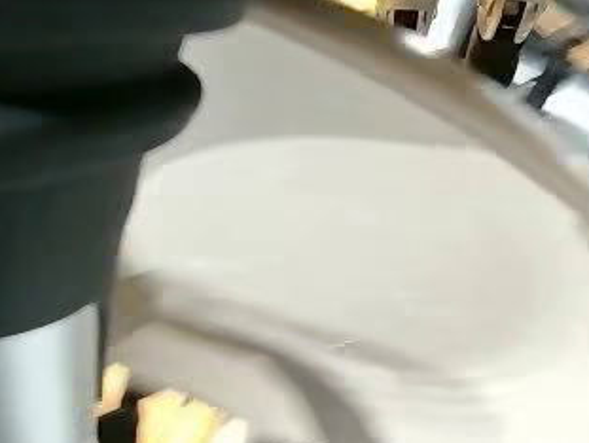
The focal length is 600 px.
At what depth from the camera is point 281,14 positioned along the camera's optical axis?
75mm

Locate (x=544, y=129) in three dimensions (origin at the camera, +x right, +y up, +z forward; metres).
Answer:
(0.036, 0.013, 0.085)

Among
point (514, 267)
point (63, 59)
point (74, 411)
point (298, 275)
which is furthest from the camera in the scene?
point (298, 275)

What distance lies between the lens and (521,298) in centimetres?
10.9

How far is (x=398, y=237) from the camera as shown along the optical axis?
0.108 m

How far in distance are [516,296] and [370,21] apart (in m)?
0.059

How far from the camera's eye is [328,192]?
0.346ft

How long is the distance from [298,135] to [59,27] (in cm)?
4.6

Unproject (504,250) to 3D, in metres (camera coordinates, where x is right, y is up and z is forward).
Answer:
(0.036, -0.005, 0.100)

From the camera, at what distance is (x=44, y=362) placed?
0.071m

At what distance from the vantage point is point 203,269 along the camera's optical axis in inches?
6.22

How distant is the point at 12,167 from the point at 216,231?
81 millimetres

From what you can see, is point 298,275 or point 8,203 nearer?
point 8,203

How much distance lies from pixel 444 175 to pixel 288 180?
2.9 cm

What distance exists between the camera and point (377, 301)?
13.2 cm

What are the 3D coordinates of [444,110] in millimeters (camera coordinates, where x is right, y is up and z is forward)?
(20, 15, 80)

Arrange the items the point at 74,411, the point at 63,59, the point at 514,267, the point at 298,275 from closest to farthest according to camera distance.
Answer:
1. the point at 63,59
2. the point at 74,411
3. the point at 514,267
4. the point at 298,275

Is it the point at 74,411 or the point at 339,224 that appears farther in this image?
the point at 339,224

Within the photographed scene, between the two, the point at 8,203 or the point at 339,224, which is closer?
the point at 8,203

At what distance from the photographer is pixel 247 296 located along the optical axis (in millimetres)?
157

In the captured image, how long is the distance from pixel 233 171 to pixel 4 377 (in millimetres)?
56

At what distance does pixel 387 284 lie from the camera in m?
0.124

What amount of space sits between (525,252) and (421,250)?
18 millimetres
